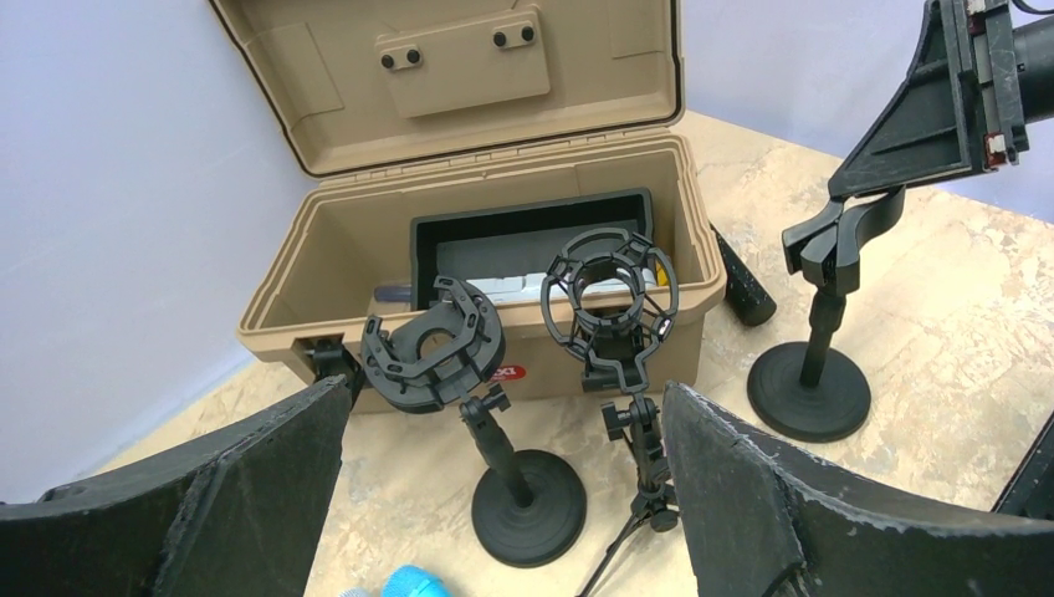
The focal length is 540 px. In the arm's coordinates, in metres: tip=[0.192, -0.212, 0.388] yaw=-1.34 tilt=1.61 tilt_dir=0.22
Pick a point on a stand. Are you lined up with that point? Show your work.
Stand: at (528, 500)
Where the gripper would land if lowered straight down: below the picture
Gap right in the picture: about -0.076 m
Gap up in the picture: about 0.124 m
Picture right, in the arm's axes = (cos(yaw), sin(yaw)) = (cos(-1.34), sin(-1.34)) = (0.229, -0.973)
Picture up, in the arm's axes = (-sin(yaw), cos(yaw)) = (0.973, 0.229)
Move = gap right * picture right + gap up * picture up = -0.076 * (0.229, -0.973) + 0.124 * (0.973, 0.229) = (0.103, 0.102) m
Target = tip + move = (0.192, -0.212) + (0.103, 0.102) = (0.295, -0.110) m
Length of the move = sqrt(0.103^2 + 0.102^2) = 0.145 m
Lined up (within 0.02 m)? 0.145 >= 0.02, so no
